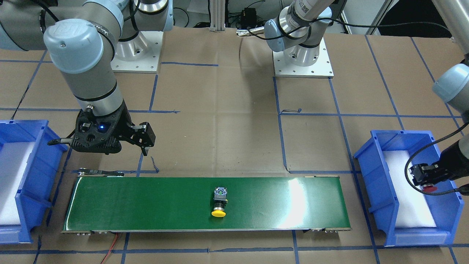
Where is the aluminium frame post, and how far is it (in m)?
(217, 7), 1.089 m
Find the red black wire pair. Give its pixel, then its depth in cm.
(117, 235), 73.6 cm
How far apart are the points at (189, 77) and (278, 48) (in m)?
0.375
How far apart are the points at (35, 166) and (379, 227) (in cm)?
102.8
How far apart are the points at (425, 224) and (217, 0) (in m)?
1.092
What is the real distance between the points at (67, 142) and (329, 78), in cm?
97.5
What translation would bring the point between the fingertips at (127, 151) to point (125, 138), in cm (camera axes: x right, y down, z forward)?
2.7, -3.5, -7.5
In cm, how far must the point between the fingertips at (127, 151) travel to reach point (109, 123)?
16.8
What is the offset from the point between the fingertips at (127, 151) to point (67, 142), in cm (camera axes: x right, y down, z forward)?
-3.4, -2.9, -17.0
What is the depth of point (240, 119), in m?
0.960
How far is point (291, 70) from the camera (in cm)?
108.5
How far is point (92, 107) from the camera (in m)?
0.454
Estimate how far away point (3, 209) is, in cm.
73.0
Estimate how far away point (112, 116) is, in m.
0.487
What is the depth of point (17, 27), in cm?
43.5
